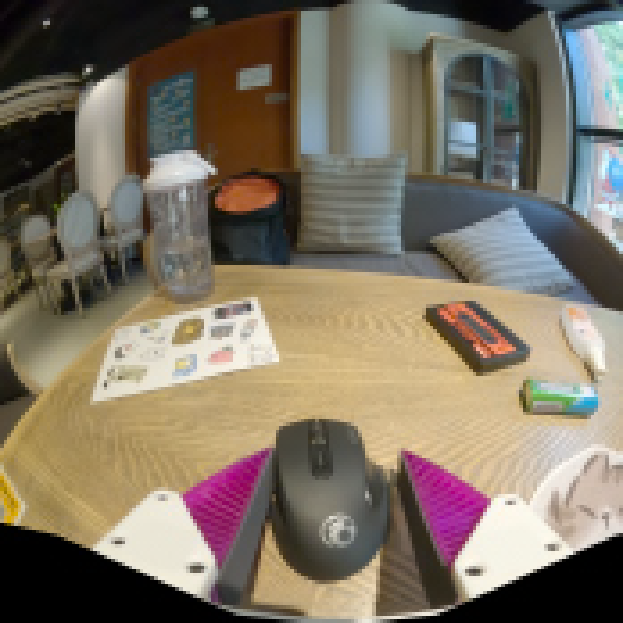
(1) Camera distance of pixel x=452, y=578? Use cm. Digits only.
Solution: 5
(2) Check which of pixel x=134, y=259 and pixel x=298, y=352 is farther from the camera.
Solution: pixel x=134, y=259
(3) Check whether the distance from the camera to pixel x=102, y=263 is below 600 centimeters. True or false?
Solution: true
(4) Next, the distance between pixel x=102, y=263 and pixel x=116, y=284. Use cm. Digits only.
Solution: 44
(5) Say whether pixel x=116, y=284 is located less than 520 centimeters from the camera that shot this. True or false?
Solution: true
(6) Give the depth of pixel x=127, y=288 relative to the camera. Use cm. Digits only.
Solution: 270
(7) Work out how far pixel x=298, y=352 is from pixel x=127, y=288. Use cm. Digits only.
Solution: 299
